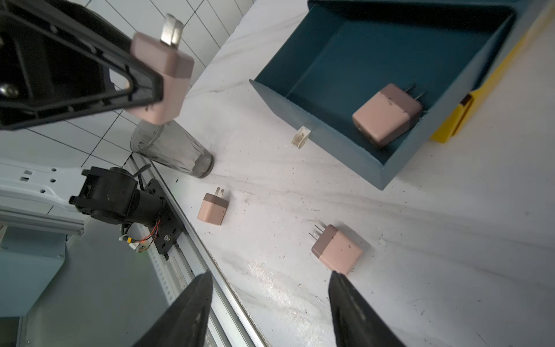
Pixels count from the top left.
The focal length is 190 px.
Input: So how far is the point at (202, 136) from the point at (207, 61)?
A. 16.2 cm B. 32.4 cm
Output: B
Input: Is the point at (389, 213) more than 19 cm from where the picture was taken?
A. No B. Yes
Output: B
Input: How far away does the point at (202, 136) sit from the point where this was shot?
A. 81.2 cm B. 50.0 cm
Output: B
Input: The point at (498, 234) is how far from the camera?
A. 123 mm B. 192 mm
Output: B
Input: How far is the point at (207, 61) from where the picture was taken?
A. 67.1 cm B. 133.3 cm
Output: A
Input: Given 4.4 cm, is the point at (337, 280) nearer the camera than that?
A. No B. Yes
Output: A
